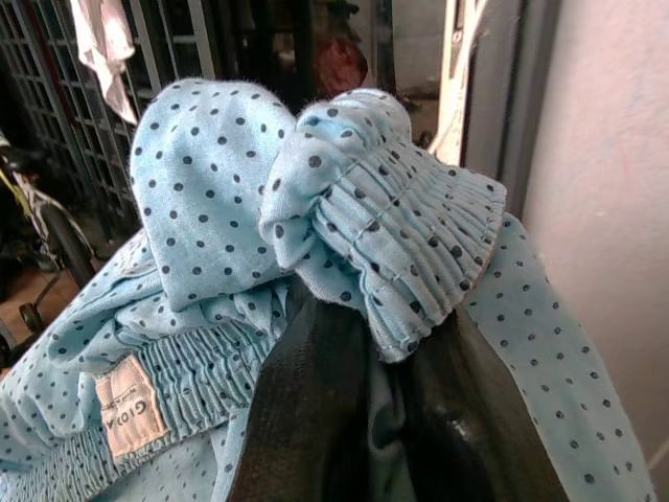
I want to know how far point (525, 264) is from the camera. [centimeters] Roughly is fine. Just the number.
11
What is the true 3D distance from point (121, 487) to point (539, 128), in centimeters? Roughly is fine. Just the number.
53
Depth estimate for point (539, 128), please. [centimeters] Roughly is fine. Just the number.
50
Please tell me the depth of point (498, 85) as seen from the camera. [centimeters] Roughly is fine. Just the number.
47
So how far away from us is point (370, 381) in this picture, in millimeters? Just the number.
65
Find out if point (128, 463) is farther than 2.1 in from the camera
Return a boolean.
True
